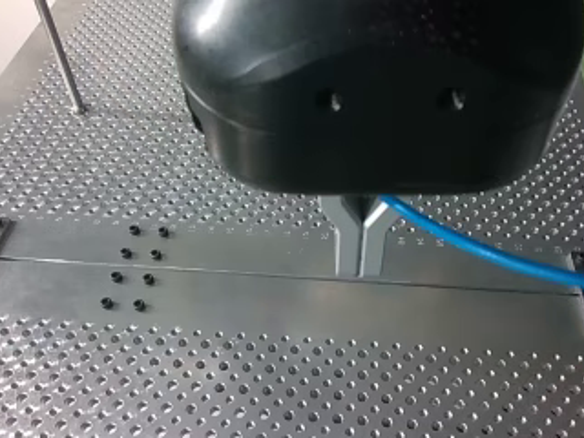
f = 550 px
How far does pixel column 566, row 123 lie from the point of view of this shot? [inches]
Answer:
About 27.3 in
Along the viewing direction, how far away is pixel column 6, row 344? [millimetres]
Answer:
About 499 mm
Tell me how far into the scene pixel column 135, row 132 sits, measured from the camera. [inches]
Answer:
About 27.3 in
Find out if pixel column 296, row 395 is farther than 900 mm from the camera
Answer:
No
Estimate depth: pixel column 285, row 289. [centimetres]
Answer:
About 53.3 cm
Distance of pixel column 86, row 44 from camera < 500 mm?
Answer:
No
